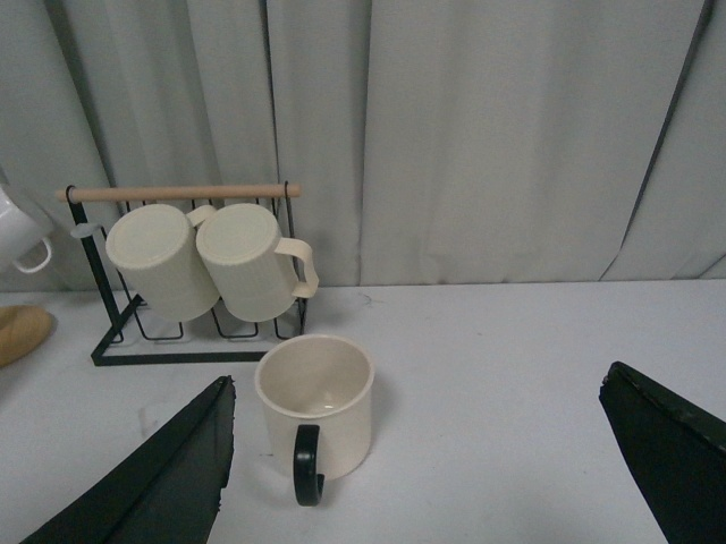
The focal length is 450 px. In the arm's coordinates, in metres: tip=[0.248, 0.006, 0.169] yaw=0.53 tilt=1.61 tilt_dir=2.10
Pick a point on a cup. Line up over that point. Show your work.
Cup: at (313, 380)
Spot straight below the gripper: below the picture
Offset right in the picture ≈ -0.058 m
Offset up in the picture ≈ 0.252 m
Picture right, in the arm's axes = (cos(yaw), sin(yaw)) = (cos(0.53), sin(0.53)) = (0.863, 0.506)
Picture up, in the arm's axes = (-sin(yaw), cos(yaw)) = (-0.506, 0.863)
Move = offset right × picture right + offset up × picture up = -0.058 × (0.863, 0.506) + 0.252 × (-0.506, 0.863) = (-0.178, 0.188) m
Goal = tip + move = (0.248, 0.006) + (-0.178, 0.188) = (0.070, 0.194) m
Length of the move = √((-0.178)² + 0.188²) = 0.259 m
Lined up to begin with (within 0.02 m)? 0.259 ≥ 0.02, so no
